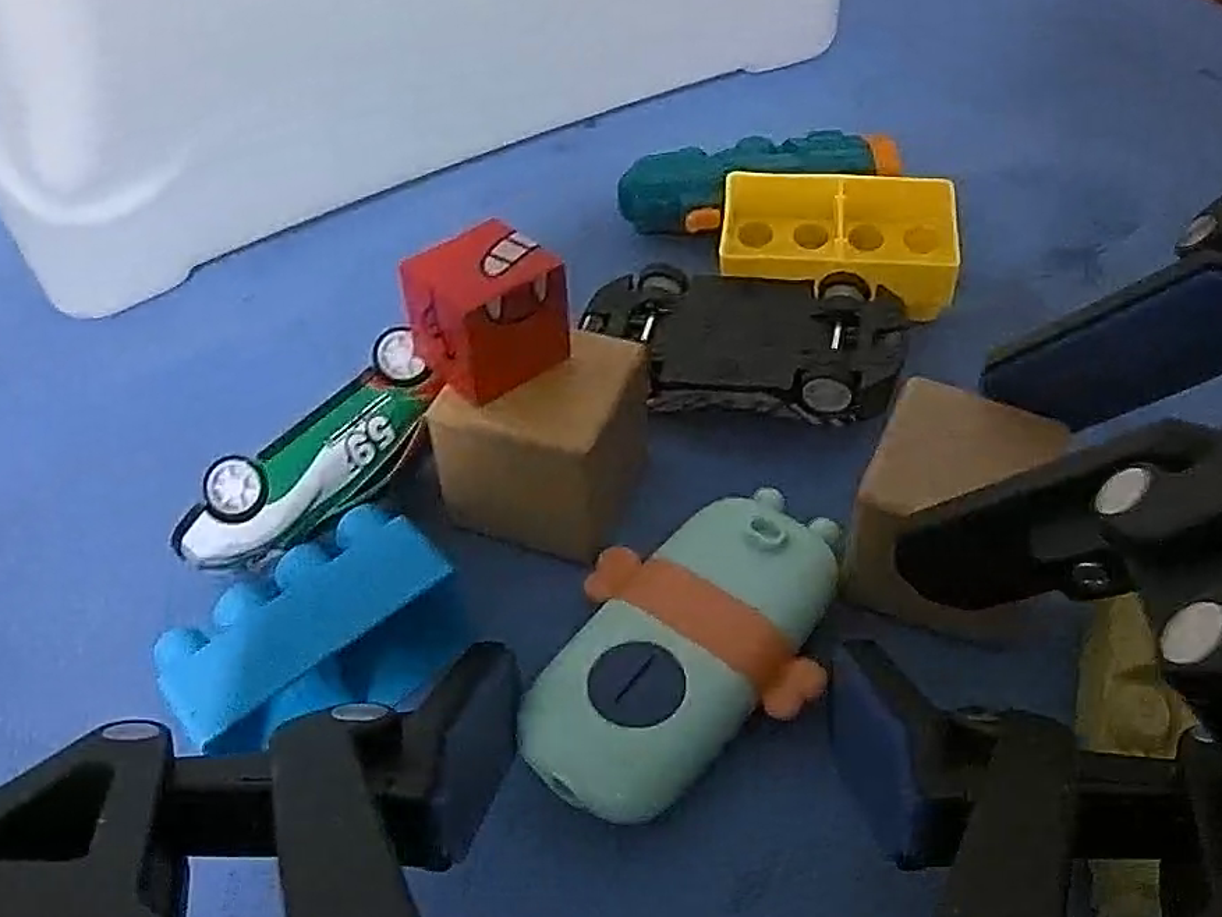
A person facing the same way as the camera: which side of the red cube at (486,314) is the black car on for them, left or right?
right
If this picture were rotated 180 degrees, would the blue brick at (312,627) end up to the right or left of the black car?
right
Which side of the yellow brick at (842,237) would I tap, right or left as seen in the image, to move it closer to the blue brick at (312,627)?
right
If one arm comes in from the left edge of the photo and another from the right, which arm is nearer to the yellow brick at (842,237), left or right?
right
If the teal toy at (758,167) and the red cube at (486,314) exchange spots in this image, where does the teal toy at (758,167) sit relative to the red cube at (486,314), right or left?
left
